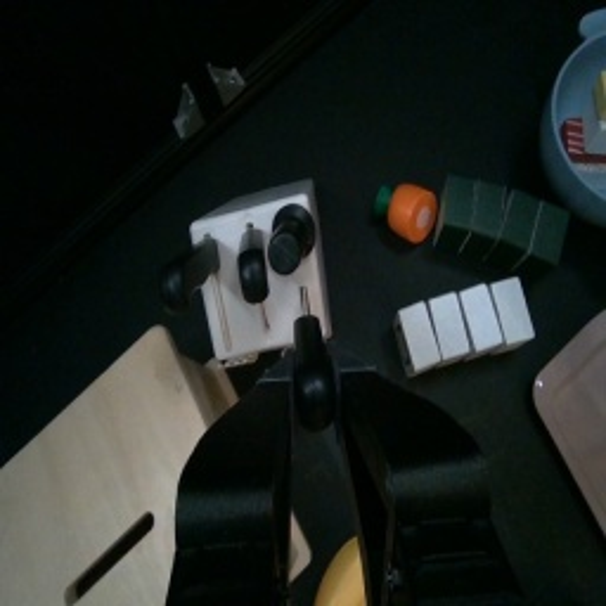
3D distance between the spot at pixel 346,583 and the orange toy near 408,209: 0.238 metres
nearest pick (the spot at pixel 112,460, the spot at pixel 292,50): the spot at pixel 112,460
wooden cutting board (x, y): 95,486
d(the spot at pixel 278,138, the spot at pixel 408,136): 0.138 metres
